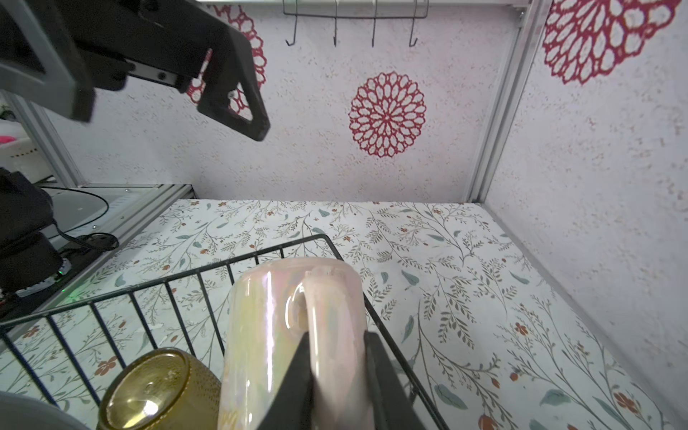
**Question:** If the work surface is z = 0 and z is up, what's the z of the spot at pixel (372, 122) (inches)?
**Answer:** Its height is 5.9 inches.

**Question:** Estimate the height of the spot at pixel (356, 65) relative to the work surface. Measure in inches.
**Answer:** It's 10.0 inches up.

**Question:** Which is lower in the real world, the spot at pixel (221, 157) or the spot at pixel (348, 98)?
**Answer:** It's the spot at pixel (221, 157).

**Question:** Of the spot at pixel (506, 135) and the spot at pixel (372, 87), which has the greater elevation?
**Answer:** It's the spot at pixel (372, 87).

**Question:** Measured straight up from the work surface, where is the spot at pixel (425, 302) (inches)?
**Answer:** It's 0.0 inches up.

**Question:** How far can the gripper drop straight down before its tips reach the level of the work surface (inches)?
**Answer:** The drop is 7.3 inches.

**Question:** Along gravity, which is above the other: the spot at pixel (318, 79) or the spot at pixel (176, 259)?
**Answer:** It's the spot at pixel (318, 79).

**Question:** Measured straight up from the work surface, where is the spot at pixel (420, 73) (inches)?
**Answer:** Its height is 9.5 inches.

